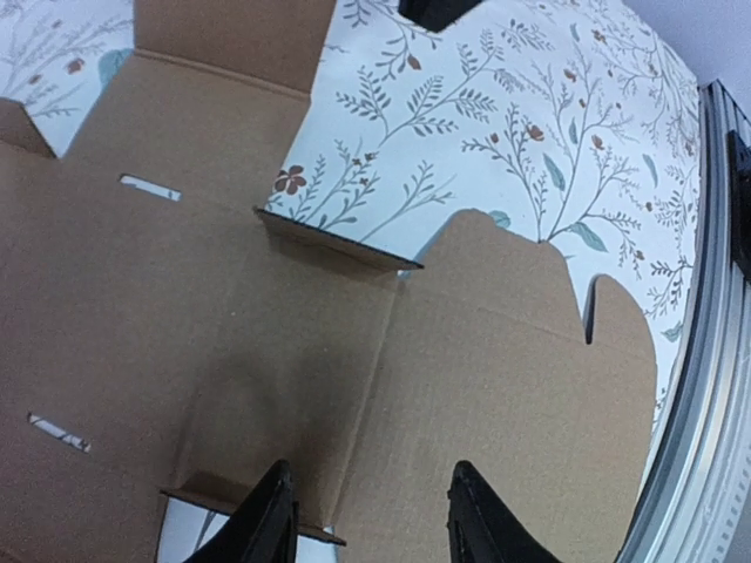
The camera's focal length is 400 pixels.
Check the distance from my fingertips to the carton seen at x=189, y=340.
A. 13.8cm
B. 8.6cm
=> B. 8.6cm
